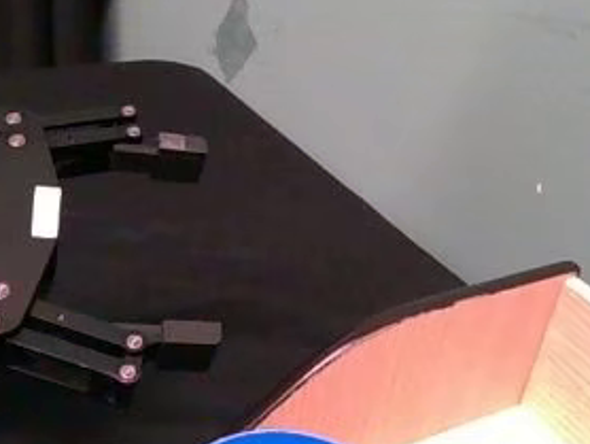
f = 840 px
(1) Determine the distance from point (228, 383) to point (368, 224). Answer in millimeters.
Solution: I'd say 192 mm.
(2) Am I right that point (368, 224) is closer to the camera than point (228, 383), or not? Reply YES or NO.
Solution: NO
(3) What's the range from the camera to point (230, 222)? Answer in millimeters.
Solution: It's 539 mm away.
(4) Range to point (582, 415)? Answer in millimeters.
Solution: The depth is 271 mm.
(5) How far does point (304, 228) lie from the point of view of this shot? Answer in millimeters.
Solution: 545 mm, roughly.
